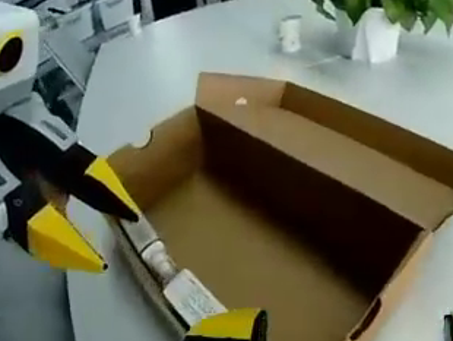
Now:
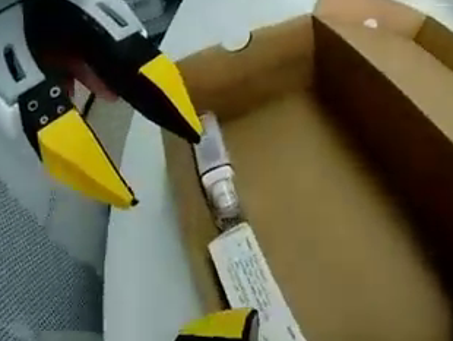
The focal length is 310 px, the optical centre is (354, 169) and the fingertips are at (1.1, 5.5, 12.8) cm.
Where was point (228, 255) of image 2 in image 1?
[179, 292]
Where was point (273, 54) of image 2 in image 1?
[172, 144]
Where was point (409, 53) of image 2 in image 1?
[279, 117]
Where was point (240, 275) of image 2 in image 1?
[192, 304]
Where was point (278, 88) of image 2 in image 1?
[180, 171]
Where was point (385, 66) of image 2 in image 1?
[261, 133]
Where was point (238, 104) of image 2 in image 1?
[153, 191]
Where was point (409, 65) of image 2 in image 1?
[281, 127]
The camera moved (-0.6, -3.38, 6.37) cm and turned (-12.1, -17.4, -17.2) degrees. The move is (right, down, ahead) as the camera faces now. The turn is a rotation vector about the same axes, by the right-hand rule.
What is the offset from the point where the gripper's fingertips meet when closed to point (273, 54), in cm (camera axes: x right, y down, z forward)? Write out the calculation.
Match in image 1: (172, 144)
Lens distortion: too large to triangulate
Depth by eye: about 27.3 cm
Right of the camera: about -7.7 cm
Down from the camera: about -10.9 cm
From the fingertips = (right, down, depth) - fingertips = (-7.7, -10.9, 27.3) - (1.1, 5.5, 12.8) = (-8.8, -16.4, 14.5) cm
If I closed now, would that point be between the fingertips? no
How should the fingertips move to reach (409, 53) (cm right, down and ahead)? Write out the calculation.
Match in image 1: (279, 117)
Lens distortion: too large to triangulate
Depth by eye: about 30.7 cm
Right of the camera: about 5.8 cm
Down from the camera: about -12.3 cm
From the fingertips = (right, down, depth) - fingertips = (5.8, -12.3, 30.7) - (1.1, 5.5, 12.8) = (4.7, -17.8, 17.9) cm
If I closed now, would that point be between the fingertips? no
